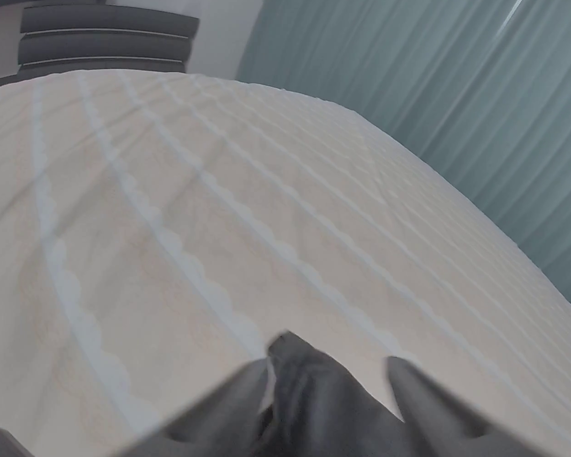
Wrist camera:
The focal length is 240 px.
Input: What depth does the camera see the surface at (177, 382) at?
Output: 10.5 cm
Input: What depth does the camera see the surface at (424, 140) at?
Output: 110.8 cm
Input: What depth does the camera see the surface at (396, 332) at?
Output: 17.5 cm
Input: What depth does the camera see the surface at (224, 82) at?
Output: 52.9 cm
Input: What depth does the camera see the surface at (389, 258) at?
Output: 25.2 cm
Input: What depth does the camera see the surface at (487, 197) at?
Output: 95.7 cm
